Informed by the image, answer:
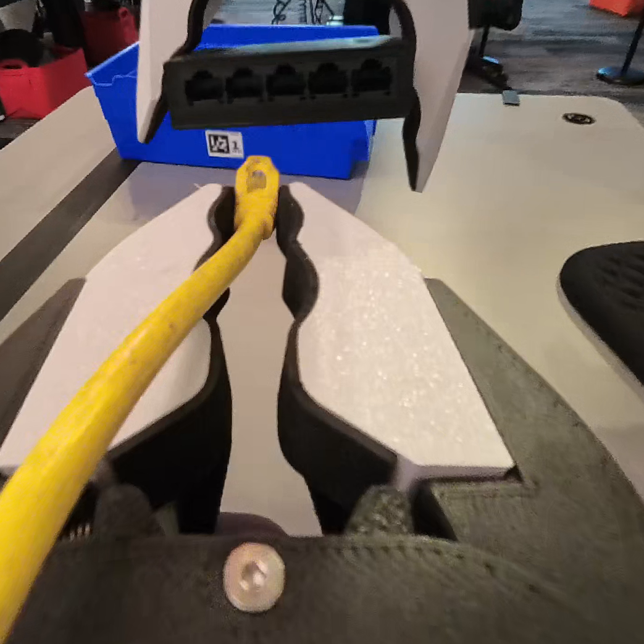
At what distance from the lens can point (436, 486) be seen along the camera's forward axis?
0.068 m

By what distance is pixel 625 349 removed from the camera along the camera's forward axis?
0.353 metres

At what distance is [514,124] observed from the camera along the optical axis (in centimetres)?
60.5

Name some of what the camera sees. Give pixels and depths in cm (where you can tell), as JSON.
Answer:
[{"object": "switch", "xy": [290, 82], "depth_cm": 15.9}, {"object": "blue bin", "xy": [242, 146]}, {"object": "grey table", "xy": [499, 217], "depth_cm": 46.8}, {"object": "yellow ethernet cord", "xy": [75, 454]}]

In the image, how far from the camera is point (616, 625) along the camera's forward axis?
0.060 meters

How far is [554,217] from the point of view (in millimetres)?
467

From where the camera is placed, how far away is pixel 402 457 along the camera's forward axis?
0.229 feet

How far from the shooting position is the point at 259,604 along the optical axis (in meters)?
0.054

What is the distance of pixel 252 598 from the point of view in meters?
0.058
